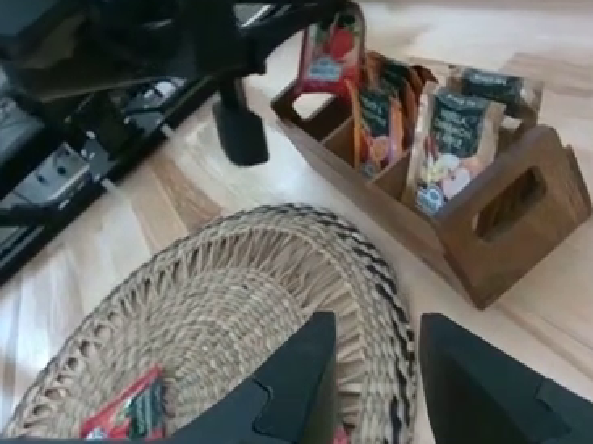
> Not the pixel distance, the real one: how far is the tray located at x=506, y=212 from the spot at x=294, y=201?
21.2 cm
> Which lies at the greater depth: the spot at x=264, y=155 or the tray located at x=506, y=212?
the spot at x=264, y=155
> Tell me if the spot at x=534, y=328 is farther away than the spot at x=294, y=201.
no
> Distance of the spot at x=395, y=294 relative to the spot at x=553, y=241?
8.7 cm
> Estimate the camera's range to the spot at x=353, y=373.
26.8 cm
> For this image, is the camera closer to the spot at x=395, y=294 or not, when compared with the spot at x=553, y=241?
no
